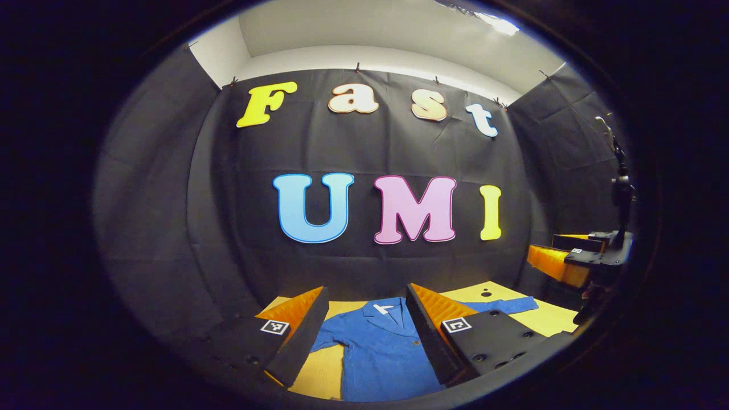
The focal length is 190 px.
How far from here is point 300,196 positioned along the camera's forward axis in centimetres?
70.5

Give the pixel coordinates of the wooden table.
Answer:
[549,316]

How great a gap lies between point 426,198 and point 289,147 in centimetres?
64.4

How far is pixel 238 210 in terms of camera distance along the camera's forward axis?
661mm

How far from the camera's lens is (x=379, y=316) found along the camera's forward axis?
1.999 ft

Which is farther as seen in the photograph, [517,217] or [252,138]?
[517,217]

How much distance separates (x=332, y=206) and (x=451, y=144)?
26.38 inches

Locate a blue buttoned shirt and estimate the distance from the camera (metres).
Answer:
[381, 347], 0.399 metres

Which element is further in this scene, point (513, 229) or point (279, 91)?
point (513, 229)

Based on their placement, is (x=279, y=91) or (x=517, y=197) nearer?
(x=279, y=91)

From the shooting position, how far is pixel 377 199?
0.758 metres

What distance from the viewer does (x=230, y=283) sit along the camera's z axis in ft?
2.025

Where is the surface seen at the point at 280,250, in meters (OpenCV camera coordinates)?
(-0.361, 0.193, 0.702)

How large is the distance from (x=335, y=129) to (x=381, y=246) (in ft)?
2.018

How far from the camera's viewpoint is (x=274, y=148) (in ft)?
2.229

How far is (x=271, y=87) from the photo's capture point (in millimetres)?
651

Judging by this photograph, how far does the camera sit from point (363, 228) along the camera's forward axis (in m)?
0.753

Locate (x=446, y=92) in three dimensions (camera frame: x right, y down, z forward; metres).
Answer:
(0.491, -0.811, 0.801)

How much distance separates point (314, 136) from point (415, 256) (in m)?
0.752
